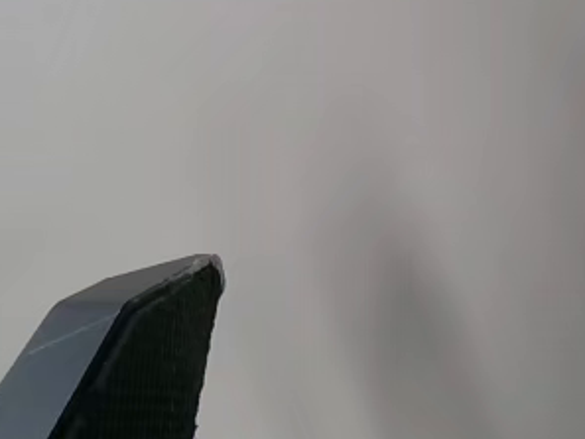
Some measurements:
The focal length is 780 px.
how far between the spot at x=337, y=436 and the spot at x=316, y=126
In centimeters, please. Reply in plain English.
Close to 6.3 centimetres.
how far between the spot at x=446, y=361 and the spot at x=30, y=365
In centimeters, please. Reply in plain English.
Close to 9.4 centimetres.
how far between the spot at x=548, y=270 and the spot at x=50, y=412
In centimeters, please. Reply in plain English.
Close to 10.6 centimetres.
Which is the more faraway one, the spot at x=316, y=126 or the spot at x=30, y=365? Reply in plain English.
I'd go with the spot at x=316, y=126.
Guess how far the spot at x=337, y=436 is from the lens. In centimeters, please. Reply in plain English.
14.9 centimetres.
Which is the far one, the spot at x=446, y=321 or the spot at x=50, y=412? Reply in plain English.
Looks like the spot at x=446, y=321.
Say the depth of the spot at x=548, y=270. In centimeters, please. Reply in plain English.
Looks like 14.5 centimetres.
